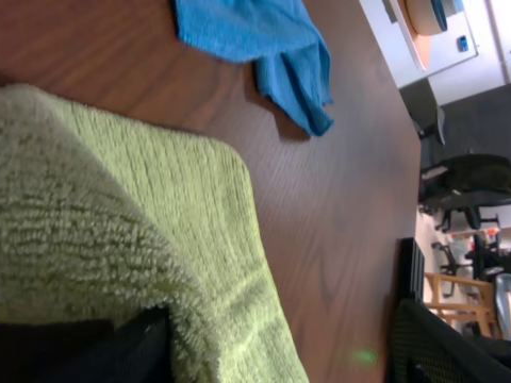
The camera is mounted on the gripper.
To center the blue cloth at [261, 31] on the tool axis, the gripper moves 2.3 cm to the left and 6.5 cm up.
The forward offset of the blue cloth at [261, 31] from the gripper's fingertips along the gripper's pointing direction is 28.3 cm.
